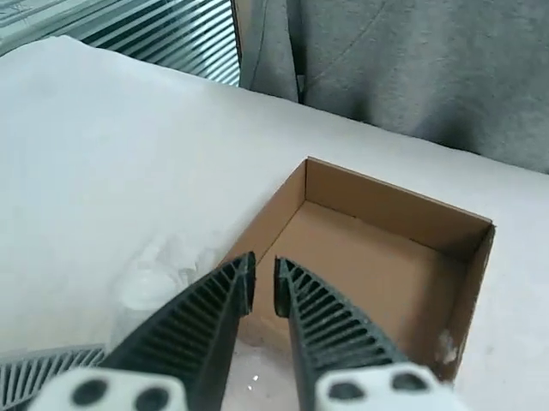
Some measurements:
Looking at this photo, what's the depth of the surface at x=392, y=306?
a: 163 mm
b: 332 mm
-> b: 332 mm
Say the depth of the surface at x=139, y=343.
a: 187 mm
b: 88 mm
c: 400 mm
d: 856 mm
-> b: 88 mm
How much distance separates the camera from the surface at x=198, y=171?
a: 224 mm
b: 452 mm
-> b: 452 mm
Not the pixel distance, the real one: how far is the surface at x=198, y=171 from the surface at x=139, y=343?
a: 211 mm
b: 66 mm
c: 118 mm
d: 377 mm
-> d: 377 mm
